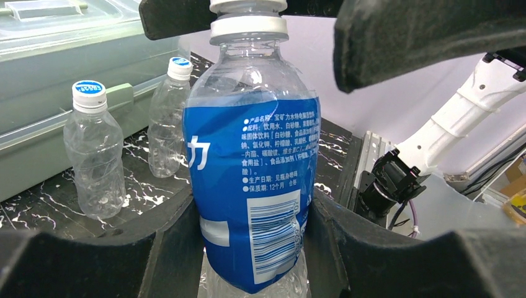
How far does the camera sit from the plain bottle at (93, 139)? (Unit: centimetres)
around 29.5 centimetres
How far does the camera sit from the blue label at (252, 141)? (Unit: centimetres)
around 8.8 centimetres
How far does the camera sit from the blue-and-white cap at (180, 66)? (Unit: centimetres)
around 36.6 centimetres
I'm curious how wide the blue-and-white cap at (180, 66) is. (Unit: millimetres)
around 31 millimetres
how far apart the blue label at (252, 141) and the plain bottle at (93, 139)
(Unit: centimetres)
around 27.4 centimetres
